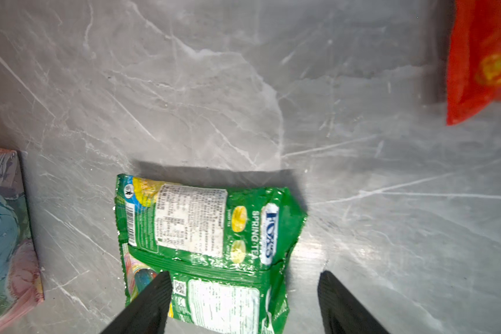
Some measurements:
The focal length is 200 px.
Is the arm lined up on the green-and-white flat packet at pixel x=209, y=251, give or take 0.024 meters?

no

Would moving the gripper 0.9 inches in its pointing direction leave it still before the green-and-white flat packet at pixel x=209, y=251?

yes

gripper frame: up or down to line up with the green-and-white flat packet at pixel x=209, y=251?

down

